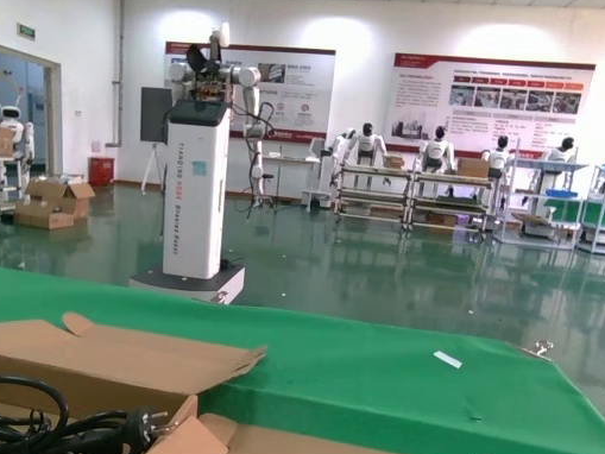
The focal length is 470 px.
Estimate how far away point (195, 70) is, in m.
2.549
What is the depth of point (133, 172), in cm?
704.3
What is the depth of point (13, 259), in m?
3.626
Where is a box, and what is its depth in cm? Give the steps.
Position in the image: (470, 168)
Endpoints: (457, 166), (489, 169)
Apparent size = sqrt((489 - 457)^2 + (169 - 166)^2) = 32 px
True size ≈ 36.6 cm
Depth = focal length * true size / apparent size = 470 * 36.6 / 32 = 537.6 cm
